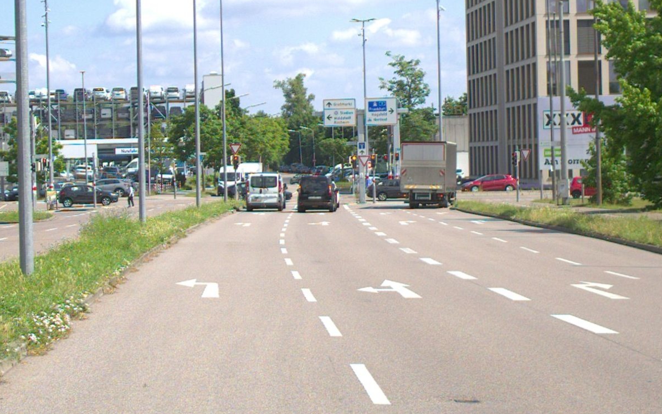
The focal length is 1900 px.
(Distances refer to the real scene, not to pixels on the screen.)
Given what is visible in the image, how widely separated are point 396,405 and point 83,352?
4.82 m

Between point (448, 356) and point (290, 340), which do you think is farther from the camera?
point (290, 340)

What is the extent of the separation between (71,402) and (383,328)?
25.3 ft

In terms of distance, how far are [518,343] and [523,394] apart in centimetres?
464

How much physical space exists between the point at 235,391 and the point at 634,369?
151 inches

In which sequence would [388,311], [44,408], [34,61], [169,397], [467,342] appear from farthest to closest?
[34,61], [388,311], [467,342], [169,397], [44,408]

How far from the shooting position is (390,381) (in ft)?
50.3

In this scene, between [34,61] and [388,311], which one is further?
[34,61]

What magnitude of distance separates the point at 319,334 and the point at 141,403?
6547mm

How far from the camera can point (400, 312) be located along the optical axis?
23.7 metres

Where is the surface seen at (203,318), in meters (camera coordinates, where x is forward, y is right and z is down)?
(22.23, -1.49, 1.30)

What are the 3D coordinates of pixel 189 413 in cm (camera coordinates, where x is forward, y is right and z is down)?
(1288, -96, 140)

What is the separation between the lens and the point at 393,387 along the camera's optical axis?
14803 millimetres

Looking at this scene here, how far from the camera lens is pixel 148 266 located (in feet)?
110

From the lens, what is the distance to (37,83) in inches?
1021

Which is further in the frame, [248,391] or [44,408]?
[248,391]

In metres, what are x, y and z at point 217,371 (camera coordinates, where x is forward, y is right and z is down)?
(15.90, -0.95, 1.37)

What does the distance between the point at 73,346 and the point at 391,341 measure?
128 inches

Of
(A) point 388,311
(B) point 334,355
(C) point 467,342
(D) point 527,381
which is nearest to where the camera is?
(D) point 527,381

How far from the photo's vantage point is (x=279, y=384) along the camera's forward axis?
586 inches

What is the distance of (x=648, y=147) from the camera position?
7327 centimetres

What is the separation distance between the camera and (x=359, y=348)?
18194 millimetres

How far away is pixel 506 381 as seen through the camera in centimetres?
1540
